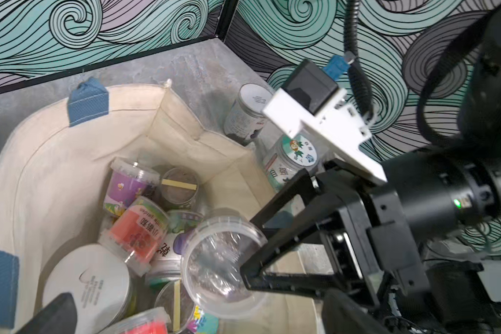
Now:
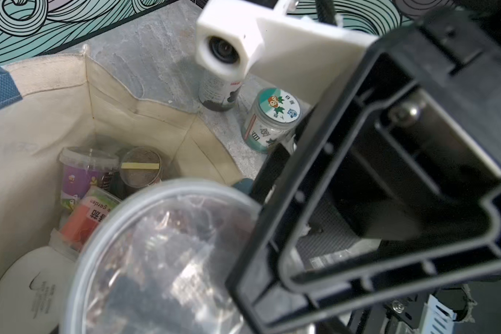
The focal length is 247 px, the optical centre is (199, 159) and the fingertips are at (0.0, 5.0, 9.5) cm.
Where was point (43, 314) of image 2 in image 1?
[91, 305]
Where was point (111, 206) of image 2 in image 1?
[158, 217]
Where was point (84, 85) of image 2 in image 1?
[156, 110]
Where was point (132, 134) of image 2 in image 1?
[178, 156]
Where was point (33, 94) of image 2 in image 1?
[116, 111]
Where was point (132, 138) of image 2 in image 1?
[176, 158]
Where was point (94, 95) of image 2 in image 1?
[160, 119]
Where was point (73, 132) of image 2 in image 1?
[128, 145]
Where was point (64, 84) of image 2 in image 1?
[142, 107]
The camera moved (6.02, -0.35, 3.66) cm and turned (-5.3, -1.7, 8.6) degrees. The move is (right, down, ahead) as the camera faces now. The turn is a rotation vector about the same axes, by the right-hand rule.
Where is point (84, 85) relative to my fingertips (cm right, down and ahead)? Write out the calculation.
Same point in image 1: (156, 110)
Lens distortion: small
Corrected for the turn = (156, 110) rotated by (5.3, 1.7, -8.6) degrees = (154, 93)
Shift in x = 154 - 84 = 70 px
Pixels from centre = 154 - 199 = -45 px
Depth = (focal length * move right - pixels from centre * move ahead) / shift = (247 * 6.02 - (-45) * 3.66) / 70 = (1486.94 - (-164.7)) / 70 = 1651.64 / 70 = 23.6 cm
Right of the camera: about -11.0 cm
Down from the camera: about -6.6 cm
From the fingertips = (right, down, depth) - fingertips = (-11.0, -6.6, 23.6) - (0.0, 5.0, 9.5) = (-11.0, -11.6, 14.1) cm
Between the fingers? no
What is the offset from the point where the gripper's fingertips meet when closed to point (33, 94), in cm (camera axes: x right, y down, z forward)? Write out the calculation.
Same point in image 1: (116, 111)
Lens distortion: small
Corrected for the turn = (116, 111) rotated by (5.3, 1.7, -8.6) degrees = (114, 100)
Shift in x = 114 - 33 = 81 px
Pixels from centre = 114 - 199 = -85 px
Depth = (focal length * move right - pixels from centre * move ahead) / shift = (247 * 6.02 - (-85) * 3.66) / 81 = (1486.94 - (-311.1)) / 81 = 1798.04 / 81 = 22.2 cm
Right of the camera: about -14.9 cm
Down from the camera: about -5.5 cm
From the fingertips = (right, down, depth) - fingertips = (-14.9, -5.5, 22.2) - (0.0, 5.0, 9.5) = (-14.9, -10.5, 12.7) cm
Between the fingers? no
